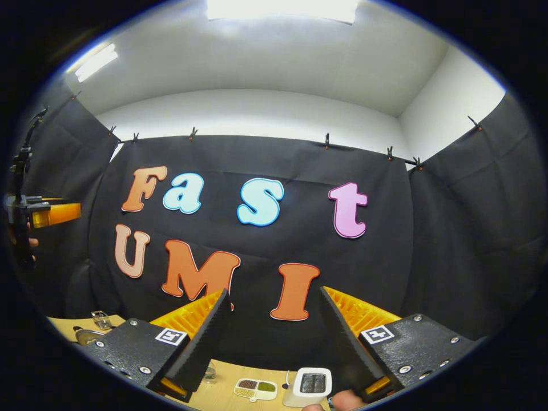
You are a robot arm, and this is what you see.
Find the depth of the point at (338,99). Roughly is fine.
166 cm
How far would I have to move to get from the point at (304,265) to the point at (410,212) in a straight line? Roughly is fine.
52 cm
Which one is more in the foreground, the point at (410,212) or the point at (140,123)?
The point at (410,212)
